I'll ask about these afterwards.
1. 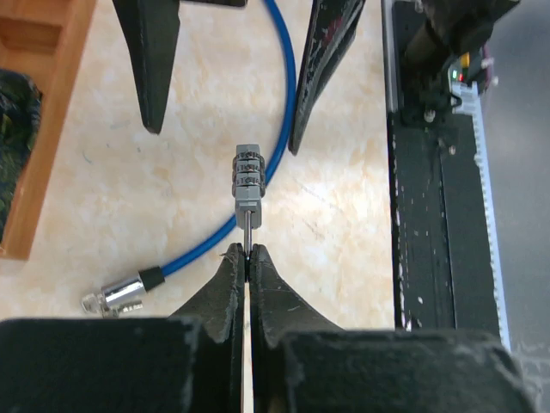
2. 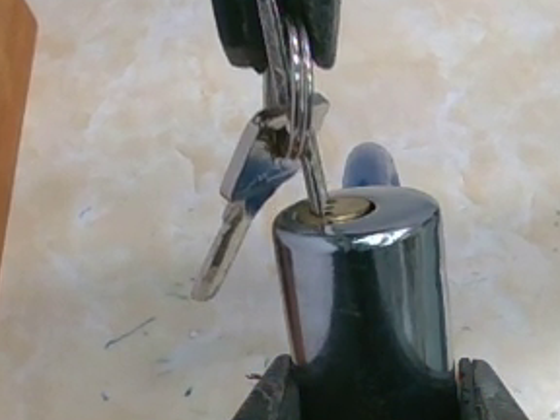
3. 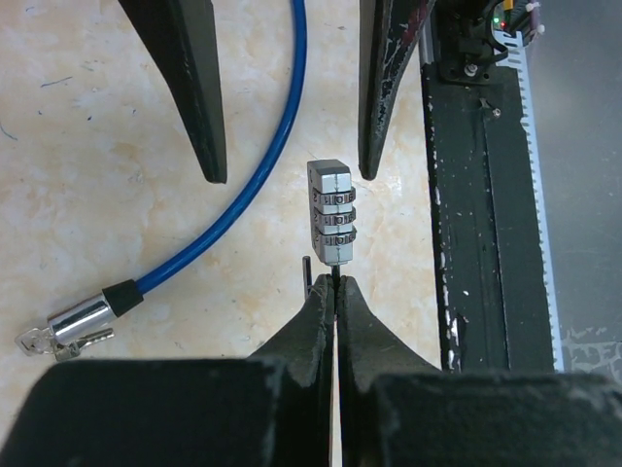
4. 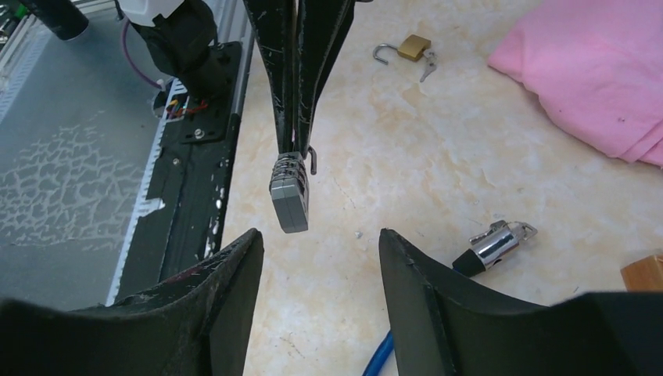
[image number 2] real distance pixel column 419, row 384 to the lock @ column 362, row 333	1.2 cm
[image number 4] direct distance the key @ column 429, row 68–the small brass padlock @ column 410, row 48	4.1 cm
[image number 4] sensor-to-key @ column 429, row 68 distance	45.5 cm
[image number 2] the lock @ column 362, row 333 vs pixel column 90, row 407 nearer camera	The lock @ column 362, row 333
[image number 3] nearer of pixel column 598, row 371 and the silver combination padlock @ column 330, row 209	The silver combination padlock @ column 330, row 209
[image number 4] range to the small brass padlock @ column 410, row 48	46.5 cm
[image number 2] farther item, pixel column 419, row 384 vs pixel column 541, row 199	Pixel column 541, row 199
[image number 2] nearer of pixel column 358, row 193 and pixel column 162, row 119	Pixel column 358, row 193
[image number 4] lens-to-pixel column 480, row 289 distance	8.5 cm
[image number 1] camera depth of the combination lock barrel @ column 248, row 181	14.9 cm
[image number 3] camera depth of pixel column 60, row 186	33.9 cm
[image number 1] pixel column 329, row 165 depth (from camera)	46.2 cm
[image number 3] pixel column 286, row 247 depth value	37.0 cm
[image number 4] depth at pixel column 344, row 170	41.2 cm
